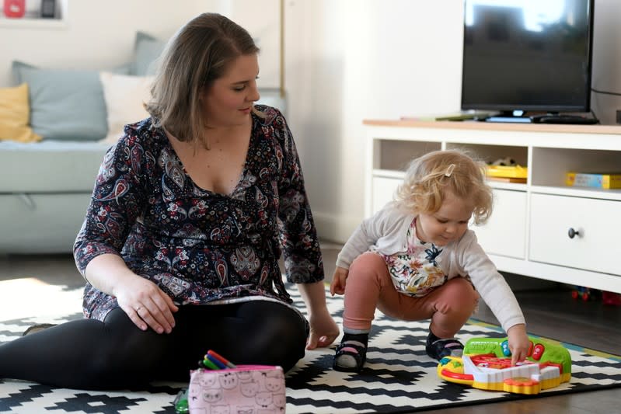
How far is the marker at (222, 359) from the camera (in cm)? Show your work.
Edges: (207, 351), (234, 368)
Physical size across the line of sight ≈ 4.7 cm
Apparent size = √((234 − 207)² + (368 − 351)²) = 32 px
Focal length ≈ 930 px
Depth = focal length × physical size ÷ apparent size = 930 × 4.7 ÷ 32 = 136.6 cm
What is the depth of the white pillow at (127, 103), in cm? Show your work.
Edges: (109, 72), (109, 143)
Physical size across the line of sight ≈ 31.1 cm
Apparent size = 143 − 72 = 71 px
Depth = focal length × physical size ÷ apparent size = 930 × 31.1 ÷ 71 = 407.4 cm
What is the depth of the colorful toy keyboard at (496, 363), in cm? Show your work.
Edges: (437, 365), (571, 365)
Physical size across the line of sight ≈ 25.2 cm
Apparent size = 571 − 437 = 134 px
Depth = focal length × physical size ÷ apparent size = 930 × 25.2 ÷ 134 = 174.9 cm
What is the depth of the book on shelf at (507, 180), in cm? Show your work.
Edges: (488, 179), (526, 181)
Physical size across the line of sight ≈ 11.6 cm
Apparent size = √((526 − 488)² + (181 − 179)²) = 38 px
Depth = focal length × physical size ÷ apparent size = 930 × 11.6 ÷ 38 = 283.9 cm
